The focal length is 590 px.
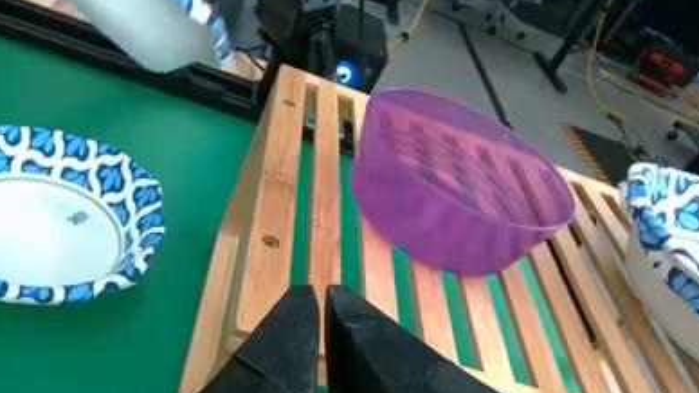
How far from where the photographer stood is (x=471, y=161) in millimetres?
347

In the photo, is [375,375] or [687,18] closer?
[375,375]

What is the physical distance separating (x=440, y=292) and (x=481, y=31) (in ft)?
15.121

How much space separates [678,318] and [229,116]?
494 millimetres

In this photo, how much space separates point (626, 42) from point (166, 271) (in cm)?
485.9

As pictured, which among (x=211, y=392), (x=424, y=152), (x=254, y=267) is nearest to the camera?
(x=211, y=392)

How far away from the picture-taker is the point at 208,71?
67.3 centimetres

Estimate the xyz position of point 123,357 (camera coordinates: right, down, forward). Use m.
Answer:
(-0.150, 0.107, 0.371)

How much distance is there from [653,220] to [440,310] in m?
0.124

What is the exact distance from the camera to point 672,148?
4063 mm

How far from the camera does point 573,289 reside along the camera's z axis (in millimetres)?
347

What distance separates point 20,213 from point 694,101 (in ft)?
16.382

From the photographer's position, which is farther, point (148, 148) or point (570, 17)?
point (570, 17)

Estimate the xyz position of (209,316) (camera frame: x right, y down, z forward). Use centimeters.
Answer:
(-10.5, 9.0, 42.8)

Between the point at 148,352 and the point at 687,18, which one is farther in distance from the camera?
the point at 687,18

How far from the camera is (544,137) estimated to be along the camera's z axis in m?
3.363

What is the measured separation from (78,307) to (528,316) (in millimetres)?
289

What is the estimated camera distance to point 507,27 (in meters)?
4.608

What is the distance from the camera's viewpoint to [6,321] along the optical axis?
0.353 metres

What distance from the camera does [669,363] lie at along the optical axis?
12.59 inches

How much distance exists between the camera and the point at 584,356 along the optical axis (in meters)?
0.294

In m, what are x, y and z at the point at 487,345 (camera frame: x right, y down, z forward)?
(0.061, 0.067, 0.271)

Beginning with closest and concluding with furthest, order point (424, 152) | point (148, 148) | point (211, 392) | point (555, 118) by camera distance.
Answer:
1. point (211, 392)
2. point (424, 152)
3. point (148, 148)
4. point (555, 118)
